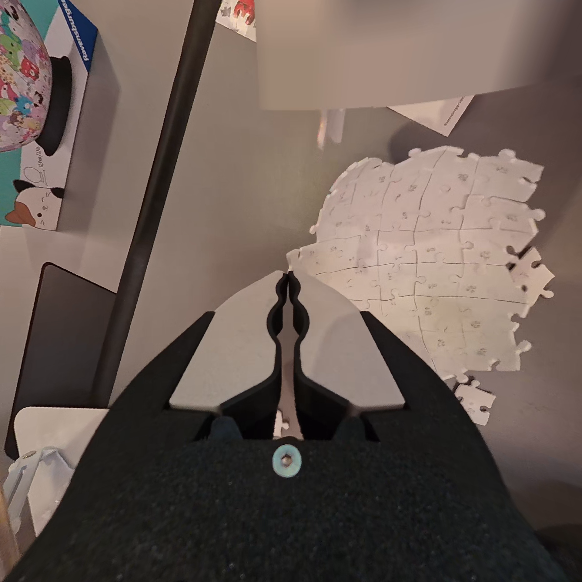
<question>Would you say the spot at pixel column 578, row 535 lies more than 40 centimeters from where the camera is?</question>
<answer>Nope</answer>
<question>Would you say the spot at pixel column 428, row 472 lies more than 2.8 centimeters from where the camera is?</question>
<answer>Yep</answer>
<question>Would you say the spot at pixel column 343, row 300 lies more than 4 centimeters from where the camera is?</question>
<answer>Yep</answer>
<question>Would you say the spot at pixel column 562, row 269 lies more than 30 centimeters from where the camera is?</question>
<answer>Nope</answer>
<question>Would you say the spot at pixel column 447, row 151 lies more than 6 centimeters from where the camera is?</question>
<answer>Yep</answer>
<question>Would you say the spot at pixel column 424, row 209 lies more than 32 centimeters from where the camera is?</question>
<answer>Nope</answer>
